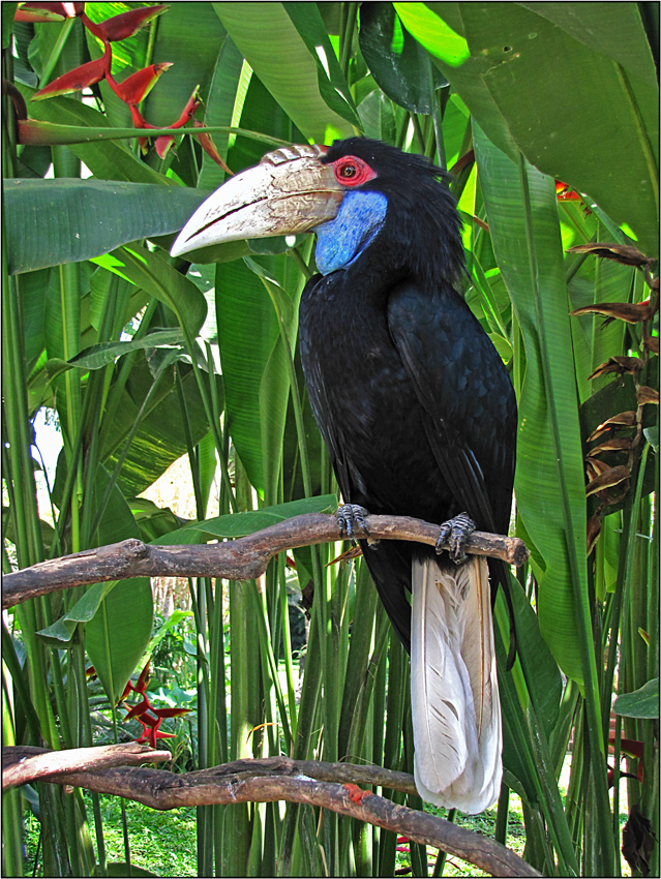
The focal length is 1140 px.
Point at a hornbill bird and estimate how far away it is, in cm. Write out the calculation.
Position in the image: (398, 417)
Edge pixels: (336, 143), (491, 799)
Size in pixels = √((491 − 336)² + (799 − 143)²) = 674 px
Actual size ≈ 75.7 cm
Distance from the camera = focal length × actual size / size in pixels = 1140 × 75.7 / 674 = 128.0 cm
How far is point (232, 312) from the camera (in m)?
1.47
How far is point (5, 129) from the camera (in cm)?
126.4
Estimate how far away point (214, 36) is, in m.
1.50
